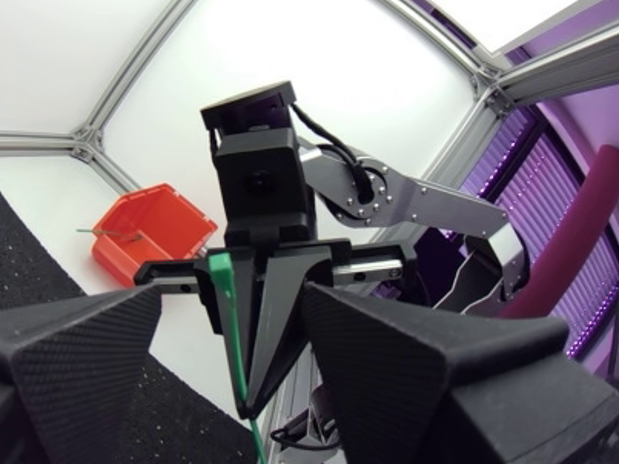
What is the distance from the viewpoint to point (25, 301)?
1.009ft

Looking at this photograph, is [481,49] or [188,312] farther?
[481,49]

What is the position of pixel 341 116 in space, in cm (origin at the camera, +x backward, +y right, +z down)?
(-73.8, 7.8, -25.1)

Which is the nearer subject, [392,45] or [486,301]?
[486,301]

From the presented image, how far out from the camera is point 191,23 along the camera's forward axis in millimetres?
690

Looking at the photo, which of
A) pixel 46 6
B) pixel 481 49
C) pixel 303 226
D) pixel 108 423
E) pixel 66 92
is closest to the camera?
pixel 108 423

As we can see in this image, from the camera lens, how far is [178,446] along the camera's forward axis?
33.5cm

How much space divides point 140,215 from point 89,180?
0.196 m

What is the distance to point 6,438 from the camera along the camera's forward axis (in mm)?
26

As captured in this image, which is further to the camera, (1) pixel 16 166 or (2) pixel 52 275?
(1) pixel 16 166

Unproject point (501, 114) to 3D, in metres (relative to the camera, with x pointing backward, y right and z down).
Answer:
(-0.687, 0.458, -0.249)

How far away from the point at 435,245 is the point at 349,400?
75.36 inches

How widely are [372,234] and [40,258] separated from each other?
655 millimetres

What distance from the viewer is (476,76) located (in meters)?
0.687

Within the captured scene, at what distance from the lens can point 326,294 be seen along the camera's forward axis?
9.8 centimetres

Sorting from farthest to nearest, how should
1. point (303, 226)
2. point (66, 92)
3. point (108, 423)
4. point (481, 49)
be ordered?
point (481, 49), point (66, 92), point (303, 226), point (108, 423)

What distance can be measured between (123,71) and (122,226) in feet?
1.369

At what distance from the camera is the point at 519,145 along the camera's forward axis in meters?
2.370

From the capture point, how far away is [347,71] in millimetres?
717

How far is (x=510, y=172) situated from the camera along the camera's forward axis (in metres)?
2.360

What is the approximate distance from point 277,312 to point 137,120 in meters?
0.776

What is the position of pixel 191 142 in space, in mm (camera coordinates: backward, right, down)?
(-750, -269, -207)

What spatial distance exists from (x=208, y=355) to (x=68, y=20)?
2.149ft
